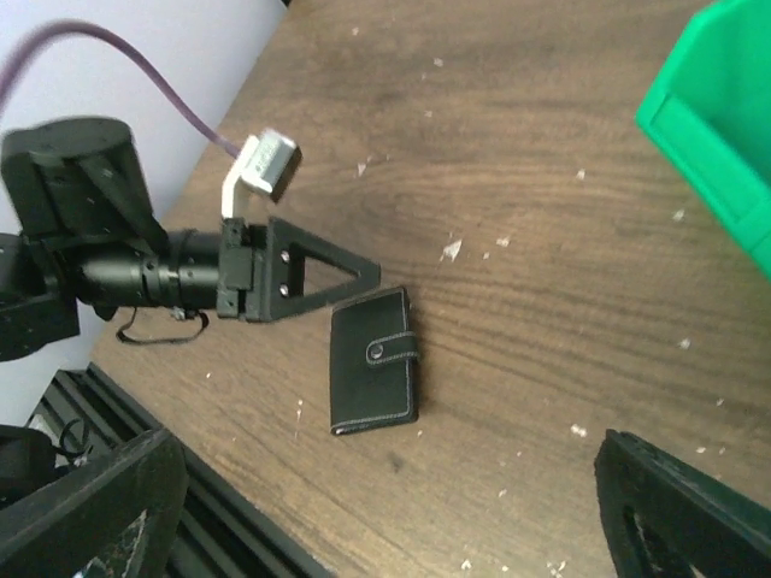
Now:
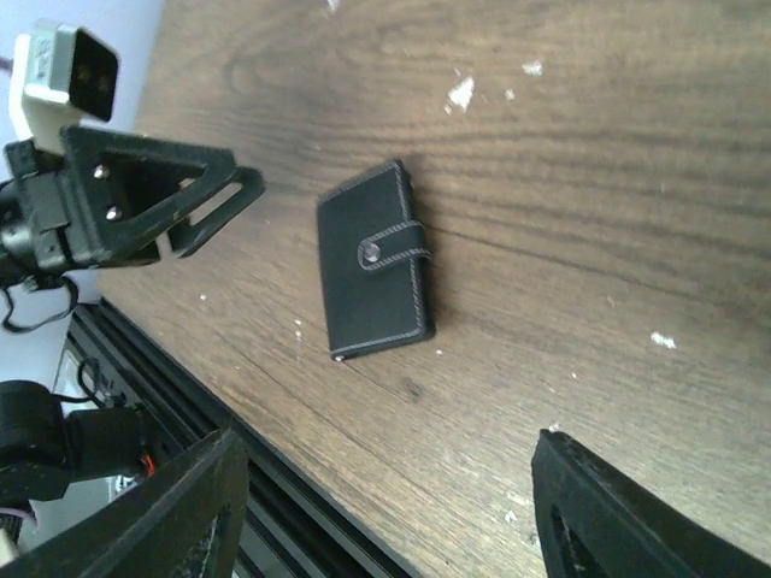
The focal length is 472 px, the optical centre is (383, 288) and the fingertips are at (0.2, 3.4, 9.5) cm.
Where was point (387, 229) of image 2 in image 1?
[390, 335]
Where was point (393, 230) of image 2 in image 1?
[394, 337]
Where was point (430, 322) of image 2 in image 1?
[416, 408]
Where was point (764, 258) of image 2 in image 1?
[639, 381]
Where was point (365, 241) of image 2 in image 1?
[373, 342]
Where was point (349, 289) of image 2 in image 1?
[354, 378]
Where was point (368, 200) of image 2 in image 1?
[377, 312]
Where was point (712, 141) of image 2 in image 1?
[609, 305]
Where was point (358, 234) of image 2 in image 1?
[367, 336]
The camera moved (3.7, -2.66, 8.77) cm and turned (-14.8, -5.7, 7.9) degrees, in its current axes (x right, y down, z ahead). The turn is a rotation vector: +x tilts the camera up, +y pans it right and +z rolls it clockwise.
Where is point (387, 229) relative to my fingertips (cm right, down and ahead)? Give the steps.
Match in image 1: (390, 335)
Lens distortion: small
With the camera's turn undone = (390, 335) rotated by (14.8, 5.7, -7.9) degrees = (436, 208)
Disparity in x = 436 - 387 = 49 px
Pixels from centre = 436 - 383 = 53 px
Depth = (focal length · move right - pixels from centre · move ahead) / disparity = (472 · 3.7 - 53 · 8.77) / 49 = (1746.4 - 464.81) / 49 = 1281.59 / 49 = 26.2 cm
Right of the camera = (x - centre x) · depth / focal length = (387 - 383) · 26.2 / 472 = 0.2 cm
Down from the camera = (y - centre y) · depth / focal length = (229 - 288) · 26.2 / 472 = -3.3 cm
Offset = (right, down, depth) - fingertips = (0.2, -3.3, 26.2) - (0.2, 3.4, 9.5) = (0.0, -6.7, 16.7) cm
If I closed now, would that point be between the fingertips? no
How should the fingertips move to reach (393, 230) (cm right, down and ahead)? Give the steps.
Match in image 1: (394, 337)
Lens distortion: small
With the camera's turn undone = (394, 337) rotated by (14.8, 5.7, -7.9) degrees = (440, 209)
Disparity in x = 440 - 393 = 47 px
Pixels from centre = 440 - 383 = 57 px
Depth = (focal length · move right - pixels from centre · move ahead) / disparity = (472 · 3.7 - 57 · 8.77) / 47 = (1746.4 - 499.89) / 47 = 1246.51 / 47 = 26.5 cm
Right of the camera = (x - centre x) · depth / focal length = (393 - 383) · 26.5 / 472 = 0.6 cm
Down from the camera = (y - centre y) · depth / focal length = (230 - 288) · 26.5 / 472 = -3.3 cm
Offset = (right, down, depth) - fingertips = (0.6, -3.3, 26.5) - (0.2, 3.4, 9.5) = (0.4, -6.7, 17.0) cm
If I closed now, would that point be between the fingertips? no
